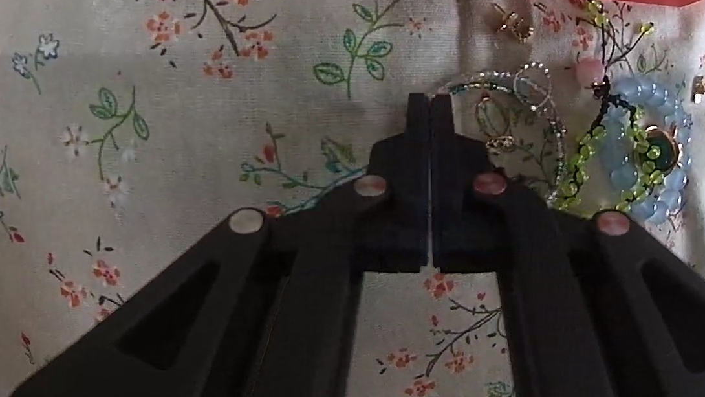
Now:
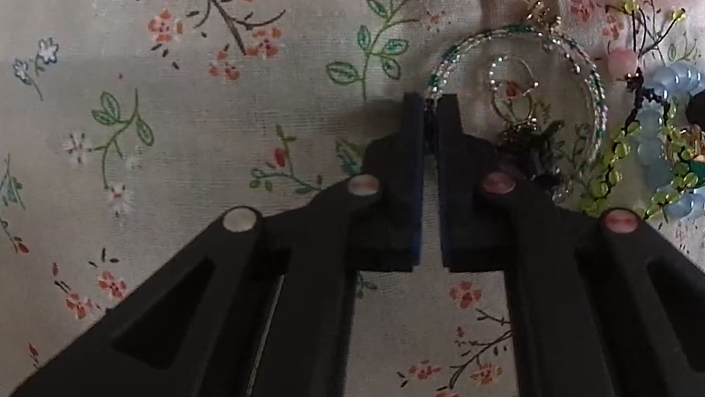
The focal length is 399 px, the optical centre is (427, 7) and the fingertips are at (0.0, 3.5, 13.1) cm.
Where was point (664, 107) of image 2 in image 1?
[631, 111]
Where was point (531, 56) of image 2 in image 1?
[503, 64]
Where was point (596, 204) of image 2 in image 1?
[566, 203]
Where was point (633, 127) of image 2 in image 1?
[598, 131]
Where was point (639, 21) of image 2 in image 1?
[608, 34]
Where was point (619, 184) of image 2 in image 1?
[586, 184]
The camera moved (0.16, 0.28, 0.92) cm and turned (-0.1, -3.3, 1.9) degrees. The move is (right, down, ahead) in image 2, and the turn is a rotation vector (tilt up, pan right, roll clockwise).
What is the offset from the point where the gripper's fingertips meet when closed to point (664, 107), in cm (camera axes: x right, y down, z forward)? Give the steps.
In image 1: (631, 111)
Lens distortion: too large to triangulate
Depth ≈ 13.0 cm
Right of the camera ≈ 9.1 cm
Down from the camera ≈ 3.8 cm
Offset = (right, down, depth) - fingertips = (9.1, 3.8, 13.0) - (0.0, 3.5, 13.1) = (9.1, 0.3, -0.1) cm
Is that point where the fingertips would close? no
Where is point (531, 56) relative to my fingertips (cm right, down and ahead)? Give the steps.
In image 1: (503, 64)
Lens distortion: small
With the camera's turn undone = (503, 64) rotated by (0.1, 3.3, -1.9) degrees = (529, 61)
Shift in y = 61 - 56 = 5 px, too small to triangulate
Depth ≈ 13.6 cm
Right of the camera = (x - centre x) * depth / focal length = (531 - 427) * 13.6 / 399 = 3.5 cm
Down from the camera = (y - centre y) * depth / focal length = (56 - 7) * 13.6 / 399 = 1.7 cm
Offset = (right, down, depth) - fingertips = (3.5, 1.7, 13.6) - (0.0, 3.5, 13.1) = (3.5, -1.8, 0.5) cm
Is that point where the fingertips would close? maybe
